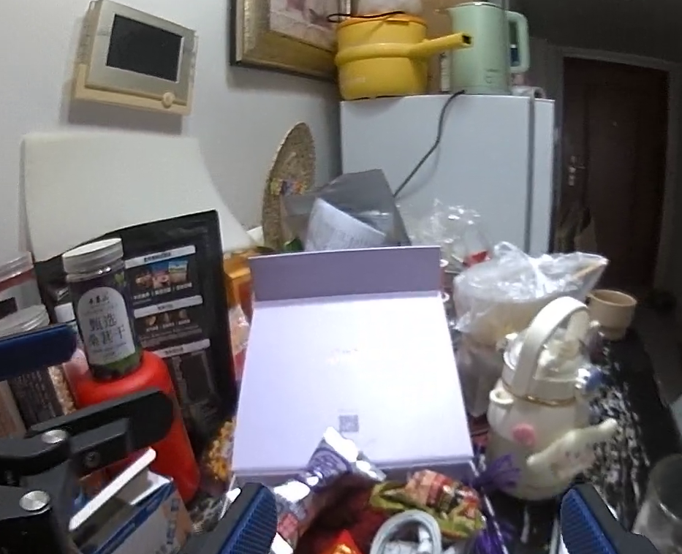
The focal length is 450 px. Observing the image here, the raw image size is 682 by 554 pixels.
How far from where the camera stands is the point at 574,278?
457mm

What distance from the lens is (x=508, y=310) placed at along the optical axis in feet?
1.51

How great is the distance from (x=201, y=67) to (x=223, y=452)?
65.6 cm

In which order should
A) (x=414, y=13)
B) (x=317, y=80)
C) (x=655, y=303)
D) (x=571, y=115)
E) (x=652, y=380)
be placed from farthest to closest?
(x=571, y=115) > (x=655, y=303) > (x=317, y=80) > (x=414, y=13) > (x=652, y=380)

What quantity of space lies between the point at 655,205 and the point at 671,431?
11.472 feet

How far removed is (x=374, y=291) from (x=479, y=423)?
203mm

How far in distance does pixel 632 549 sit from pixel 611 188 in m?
3.92

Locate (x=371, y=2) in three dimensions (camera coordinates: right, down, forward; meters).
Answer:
(0.040, -0.652, 0.920)

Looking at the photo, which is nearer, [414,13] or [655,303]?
[414,13]

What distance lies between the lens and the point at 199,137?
30.08 inches

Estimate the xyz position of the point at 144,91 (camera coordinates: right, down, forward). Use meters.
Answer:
(-0.304, -0.290, 0.601)

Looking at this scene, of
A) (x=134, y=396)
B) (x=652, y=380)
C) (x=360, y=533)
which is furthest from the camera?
(x=652, y=380)

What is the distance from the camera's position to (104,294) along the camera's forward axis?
35.4cm

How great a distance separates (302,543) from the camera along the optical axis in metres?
0.32

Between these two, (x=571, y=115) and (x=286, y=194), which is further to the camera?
(x=571, y=115)

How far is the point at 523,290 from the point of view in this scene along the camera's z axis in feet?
1.51

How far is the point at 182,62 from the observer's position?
0.66 m

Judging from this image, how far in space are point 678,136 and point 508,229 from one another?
3.06 metres

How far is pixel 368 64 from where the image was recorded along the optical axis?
988 millimetres

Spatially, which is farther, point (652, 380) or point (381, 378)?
point (652, 380)

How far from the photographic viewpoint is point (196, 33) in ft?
2.23

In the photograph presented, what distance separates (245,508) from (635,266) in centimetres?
401.8

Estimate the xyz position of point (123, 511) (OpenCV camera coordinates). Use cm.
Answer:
(-19.3, 18.3, 31.1)
